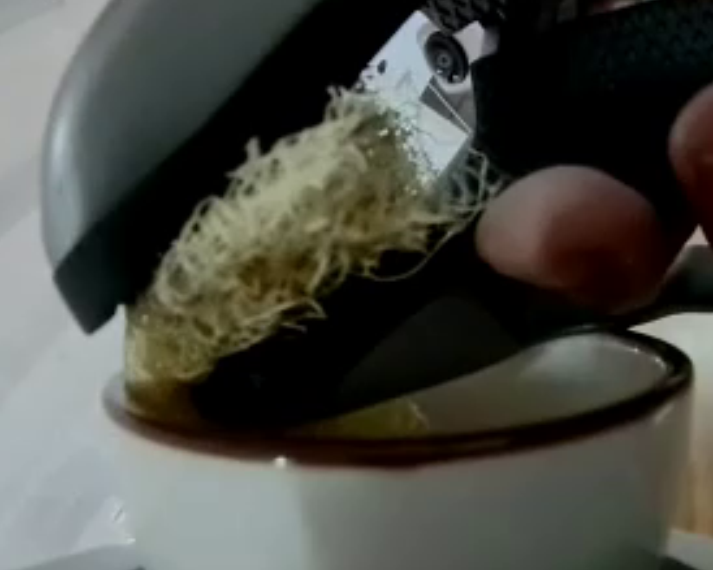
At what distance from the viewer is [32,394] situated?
10.015 feet

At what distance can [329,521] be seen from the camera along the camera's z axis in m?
0.041

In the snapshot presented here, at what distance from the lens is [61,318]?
3227 millimetres

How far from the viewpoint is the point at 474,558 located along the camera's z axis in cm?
4.0

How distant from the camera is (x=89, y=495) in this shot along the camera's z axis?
12.664 feet

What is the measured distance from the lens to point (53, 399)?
3.279 m

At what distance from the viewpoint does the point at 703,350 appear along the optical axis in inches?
10.27

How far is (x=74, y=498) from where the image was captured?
3.638 m
